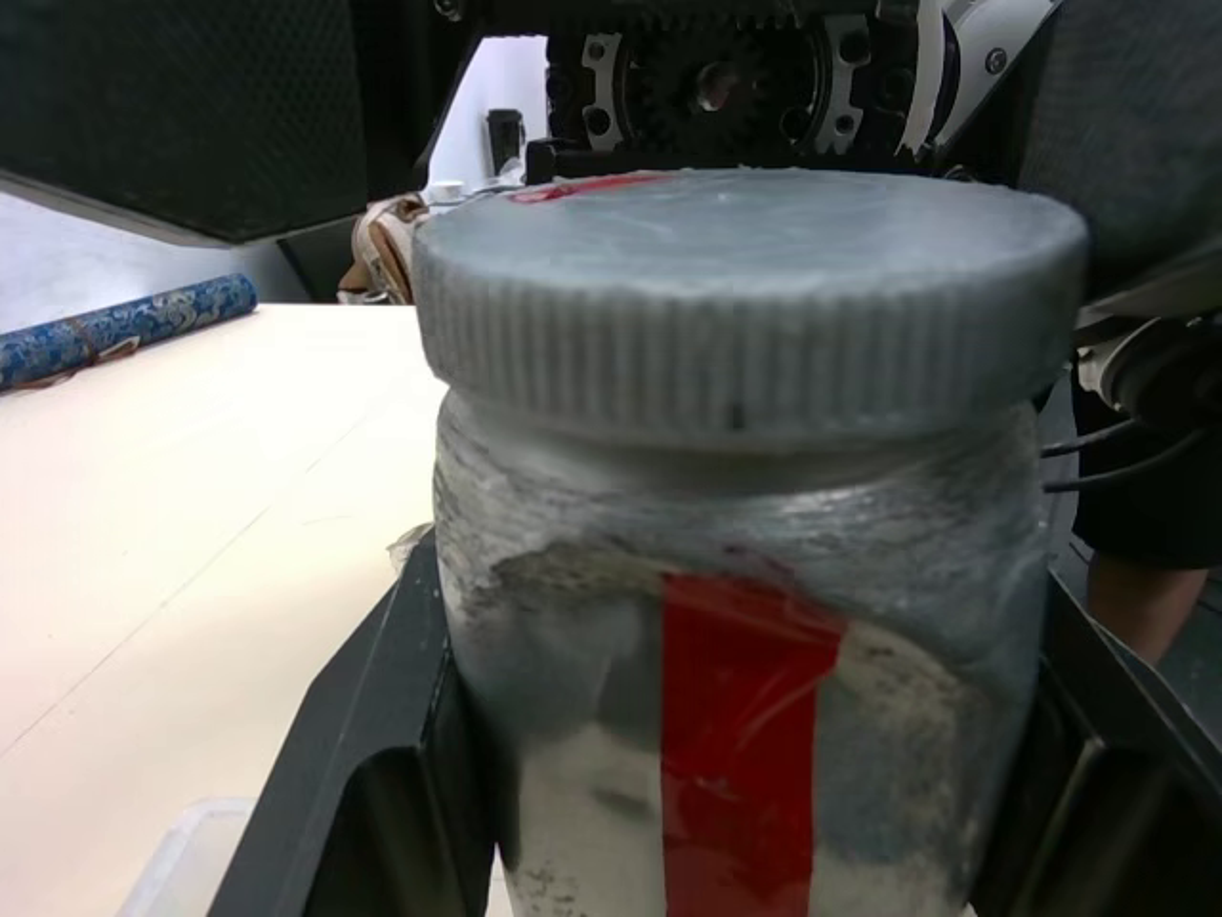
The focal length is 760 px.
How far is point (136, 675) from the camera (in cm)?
31.3
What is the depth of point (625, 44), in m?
0.118
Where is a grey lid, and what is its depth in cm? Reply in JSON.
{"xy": [739, 306], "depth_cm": 4.9}
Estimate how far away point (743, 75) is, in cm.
11.8
